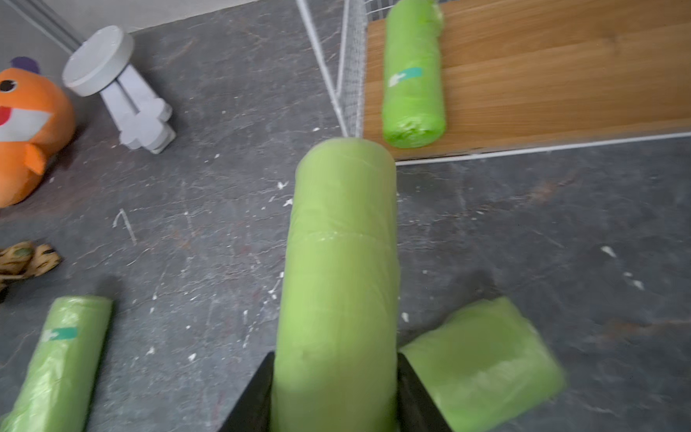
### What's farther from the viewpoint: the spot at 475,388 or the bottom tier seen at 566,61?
The bottom tier seen at 566,61

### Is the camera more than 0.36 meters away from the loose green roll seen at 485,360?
No

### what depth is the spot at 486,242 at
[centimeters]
22 centimeters

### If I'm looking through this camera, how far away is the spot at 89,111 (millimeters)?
464 millimeters

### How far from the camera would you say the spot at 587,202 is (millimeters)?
209 millimeters

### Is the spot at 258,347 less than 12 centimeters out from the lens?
No

